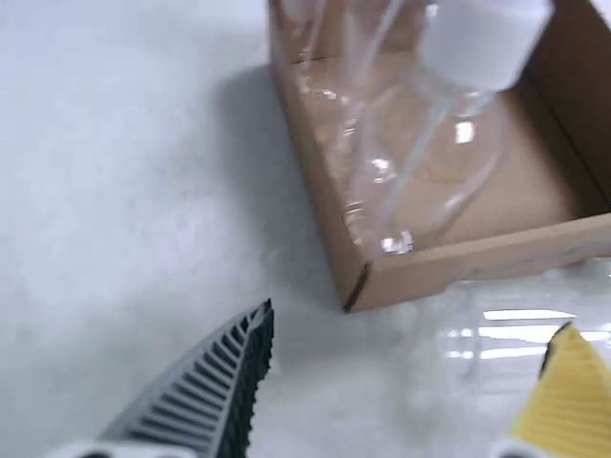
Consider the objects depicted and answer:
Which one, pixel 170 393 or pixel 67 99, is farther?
pixel 67 99

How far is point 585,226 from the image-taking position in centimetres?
16.1

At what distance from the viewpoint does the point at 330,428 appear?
0.543ft

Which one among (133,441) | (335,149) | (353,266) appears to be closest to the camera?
(133,441)

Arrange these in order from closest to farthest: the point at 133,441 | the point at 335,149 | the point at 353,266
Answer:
the point at 133,441 → the point at 353,266 → the point at 335,149

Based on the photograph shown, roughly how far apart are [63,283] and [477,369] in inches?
6.95

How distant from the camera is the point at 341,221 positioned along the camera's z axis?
0.16m

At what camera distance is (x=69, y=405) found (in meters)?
0.16

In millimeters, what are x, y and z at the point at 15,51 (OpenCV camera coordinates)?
(-158, -98, 234)

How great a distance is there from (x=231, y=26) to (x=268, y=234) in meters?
0.14

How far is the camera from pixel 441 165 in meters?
0.23

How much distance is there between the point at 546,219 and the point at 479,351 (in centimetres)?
8.1

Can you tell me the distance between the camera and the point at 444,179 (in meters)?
0.22

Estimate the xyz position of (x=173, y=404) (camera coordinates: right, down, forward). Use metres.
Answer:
(-0.026, 0.034, 0.086)

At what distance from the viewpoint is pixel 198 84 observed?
9.25 inches

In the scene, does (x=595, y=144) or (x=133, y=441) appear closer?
(x=133, y=441)

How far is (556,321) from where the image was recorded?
0.623 ft

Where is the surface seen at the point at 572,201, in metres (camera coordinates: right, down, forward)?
(0.137, -0.015, 0.223)

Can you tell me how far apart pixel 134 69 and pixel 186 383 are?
0.655 ft

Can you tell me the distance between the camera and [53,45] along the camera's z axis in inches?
9.36

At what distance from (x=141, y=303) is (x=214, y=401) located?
10.6cm

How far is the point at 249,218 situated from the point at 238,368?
0.368 ft

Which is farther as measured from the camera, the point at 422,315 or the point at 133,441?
the point at 422,315
